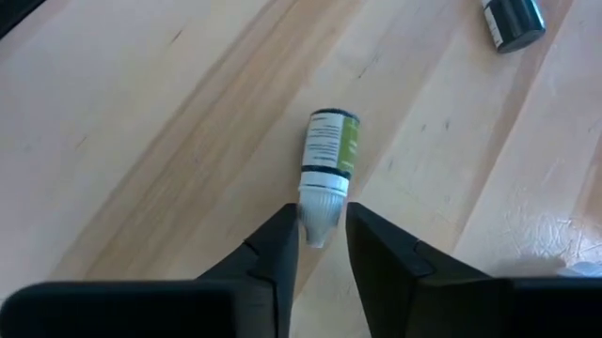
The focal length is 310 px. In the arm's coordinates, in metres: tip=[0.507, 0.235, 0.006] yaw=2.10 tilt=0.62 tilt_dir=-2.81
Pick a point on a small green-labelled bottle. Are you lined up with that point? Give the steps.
Small green-labelled bottle: pixel (328, 155)
Going straight down, the gripper lands at: (328, 220)
Gap right in the picture ≈ -0.001 m
Gap up in the picture ≈ 0.022 m
Picture right, in the arm's axes = (cos(yaw), sin(yaw)) = (cos(2.10), sin(2.10)) = (-0.505, 0.863)
Picture up, in the arm's axes = (-sin(yaw), cos(yaw)) = (-0.863, -0.505)
Move = gap right · picture right + gap up · picture up = -0.001 · (-0.505, 0.863) + 0.022 · (-0.863, -0.505) = (-0.018, -0.012) m
Goal = tip + move = (0.507, 0.235) + (-0.018, -0.012) = (0.489, 0.223) m
Length of the move = √((-0.018)² + (-0.012)²) = 0.022 m
Lined up (within 0.02 m)? 0.022 ≥ 0.02, so no
